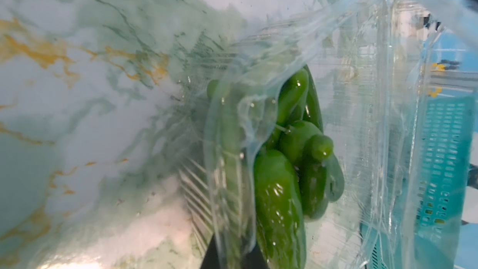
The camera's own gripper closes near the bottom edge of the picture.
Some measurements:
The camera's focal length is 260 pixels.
The green pepper seen at <281, 227> closer than 4 cm to the fingertips? Answer in JSON.
=> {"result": true}
